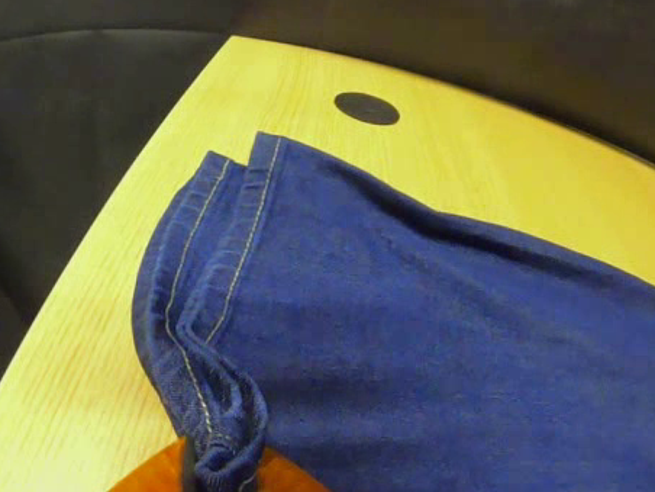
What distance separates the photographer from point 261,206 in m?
0.21

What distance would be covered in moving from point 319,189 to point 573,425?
175mm

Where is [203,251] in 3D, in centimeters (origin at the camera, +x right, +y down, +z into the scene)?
(-5.0, 0.3, 18.5)

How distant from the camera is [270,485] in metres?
0.10

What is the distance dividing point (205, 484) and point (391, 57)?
43.3cm

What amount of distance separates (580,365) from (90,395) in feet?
0.70

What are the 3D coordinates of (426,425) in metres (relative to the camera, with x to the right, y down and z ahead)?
(0.038, 0.072, 0.153)

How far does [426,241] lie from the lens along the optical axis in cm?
22.5

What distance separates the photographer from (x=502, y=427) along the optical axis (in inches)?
6.35

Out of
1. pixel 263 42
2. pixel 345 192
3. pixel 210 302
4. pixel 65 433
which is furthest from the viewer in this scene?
pixel 263 42

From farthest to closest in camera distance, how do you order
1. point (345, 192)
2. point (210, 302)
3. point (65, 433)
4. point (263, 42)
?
point (263, 42), point (345, 192), point (210, 302), point (65, 433)

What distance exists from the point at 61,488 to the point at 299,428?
0.08 meters

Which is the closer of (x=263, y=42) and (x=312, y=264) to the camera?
(x=312, y=264)

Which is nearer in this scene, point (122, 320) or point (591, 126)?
point (122, 320)

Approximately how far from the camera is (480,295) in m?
0.21

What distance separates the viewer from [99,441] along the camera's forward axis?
12.2 cm

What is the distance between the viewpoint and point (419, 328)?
0.604 ft

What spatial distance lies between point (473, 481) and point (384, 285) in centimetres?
9.8

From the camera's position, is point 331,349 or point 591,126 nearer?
point 331,349

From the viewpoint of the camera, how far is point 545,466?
15.2cm

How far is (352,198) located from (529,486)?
0.17m

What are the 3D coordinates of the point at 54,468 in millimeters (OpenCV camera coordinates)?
(-82, 80, 111)

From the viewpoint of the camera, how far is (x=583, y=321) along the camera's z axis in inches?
8.46
